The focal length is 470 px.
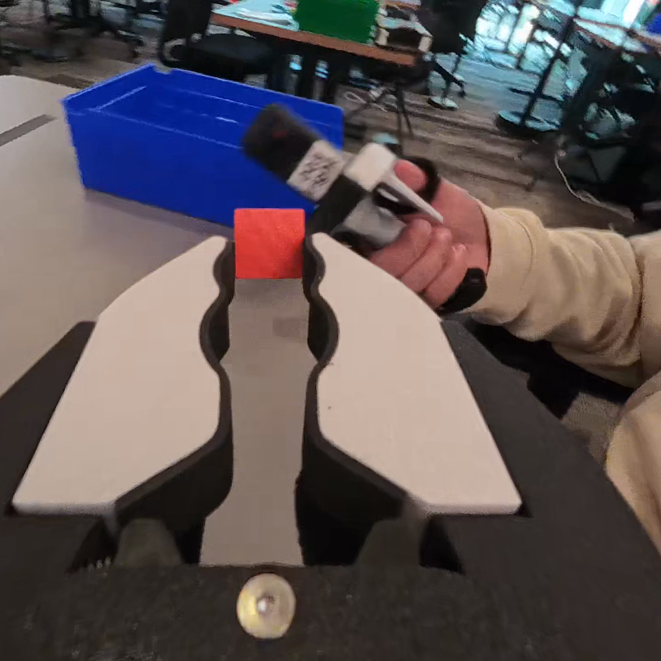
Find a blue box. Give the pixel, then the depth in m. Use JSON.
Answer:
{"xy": [174, 151], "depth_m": 0.461}

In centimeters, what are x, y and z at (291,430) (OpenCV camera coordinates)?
(-3.1, 6.8, 35.1)

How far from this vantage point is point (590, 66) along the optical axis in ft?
11.39

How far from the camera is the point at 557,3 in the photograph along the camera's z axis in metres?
4.49

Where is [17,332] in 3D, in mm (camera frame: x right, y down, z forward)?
(-249, 0, 350)

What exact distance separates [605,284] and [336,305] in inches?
17.12

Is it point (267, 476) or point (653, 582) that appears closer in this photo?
point (653, 582)

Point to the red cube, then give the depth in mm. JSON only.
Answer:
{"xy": [269, 242], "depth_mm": 136}

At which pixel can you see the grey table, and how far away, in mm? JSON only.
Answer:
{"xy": [2, 237], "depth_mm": 424}

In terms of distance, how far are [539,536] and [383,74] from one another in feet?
7.13

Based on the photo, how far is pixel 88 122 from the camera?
450 millimetres

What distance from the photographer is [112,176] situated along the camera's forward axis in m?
0.50

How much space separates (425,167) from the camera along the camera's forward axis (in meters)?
0.30

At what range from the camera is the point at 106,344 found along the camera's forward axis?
8.5cm

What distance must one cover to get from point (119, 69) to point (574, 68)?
3967 millimetres

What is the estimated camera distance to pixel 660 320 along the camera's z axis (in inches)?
18.40

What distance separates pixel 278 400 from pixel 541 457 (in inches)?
11.91

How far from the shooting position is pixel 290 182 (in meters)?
0.36
